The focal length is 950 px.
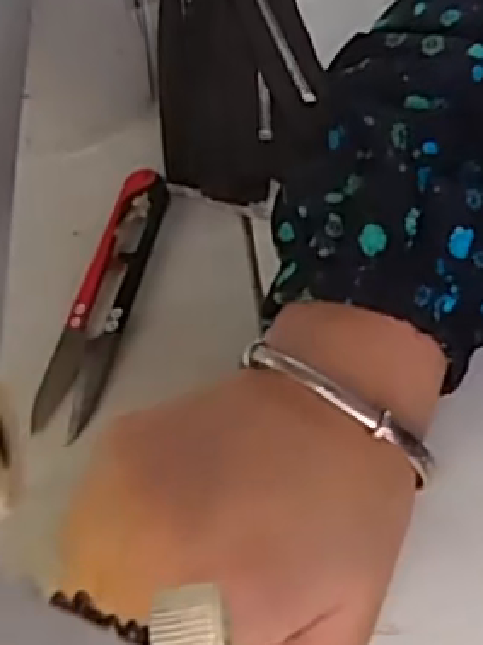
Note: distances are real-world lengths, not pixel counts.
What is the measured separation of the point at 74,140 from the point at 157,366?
105 mm

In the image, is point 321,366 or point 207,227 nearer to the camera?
point 321,366

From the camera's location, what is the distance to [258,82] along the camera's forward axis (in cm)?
38.1

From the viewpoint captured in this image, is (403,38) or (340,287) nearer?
(340,287)

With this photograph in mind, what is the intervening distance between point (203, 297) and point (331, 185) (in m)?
0.075

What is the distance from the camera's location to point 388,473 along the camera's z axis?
25.4 cm

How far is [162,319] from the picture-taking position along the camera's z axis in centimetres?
34.2

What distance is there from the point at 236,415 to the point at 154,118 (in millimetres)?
178

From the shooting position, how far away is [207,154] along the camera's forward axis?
369 mm

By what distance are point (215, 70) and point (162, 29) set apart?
39 mm

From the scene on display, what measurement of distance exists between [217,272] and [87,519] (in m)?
0.122

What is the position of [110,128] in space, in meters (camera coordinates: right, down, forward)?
(-0.052, -0.078, 0.383)

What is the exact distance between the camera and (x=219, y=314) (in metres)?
0.346

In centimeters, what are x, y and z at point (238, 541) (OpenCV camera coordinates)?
(-0.1, 5.2, 23.0)

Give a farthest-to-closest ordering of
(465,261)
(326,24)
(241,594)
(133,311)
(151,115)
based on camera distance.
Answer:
(326,24) > (151,115) > (133,311) > (465,261) > (241,594)

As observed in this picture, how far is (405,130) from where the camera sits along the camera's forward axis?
0.913 feet

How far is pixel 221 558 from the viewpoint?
228mm

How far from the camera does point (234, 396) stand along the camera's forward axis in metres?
0.264

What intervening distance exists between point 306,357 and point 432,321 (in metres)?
0.037

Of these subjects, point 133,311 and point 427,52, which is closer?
point 427,52

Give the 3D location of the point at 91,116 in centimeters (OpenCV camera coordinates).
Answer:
(-5.9, -8.1, 37.6)

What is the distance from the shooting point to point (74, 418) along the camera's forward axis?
0.323 m

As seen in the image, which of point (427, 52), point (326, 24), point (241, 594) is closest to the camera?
point (241, 594)
